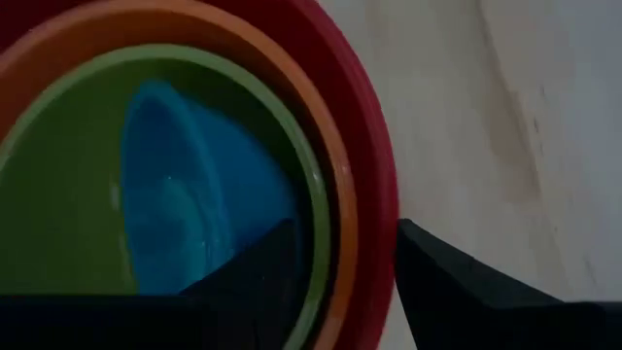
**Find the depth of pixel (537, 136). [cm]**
Depth: 20.3 centimetres.

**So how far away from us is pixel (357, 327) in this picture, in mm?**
About 111 millimetres.

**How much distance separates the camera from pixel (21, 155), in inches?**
The camera is 5.5 inches from pixel (21, 155).

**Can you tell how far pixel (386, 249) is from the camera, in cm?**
The depth is 10.8 centimetres.

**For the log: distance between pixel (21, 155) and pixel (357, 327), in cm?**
The distance is about 16.2 centimetres.

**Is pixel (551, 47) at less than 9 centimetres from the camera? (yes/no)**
no

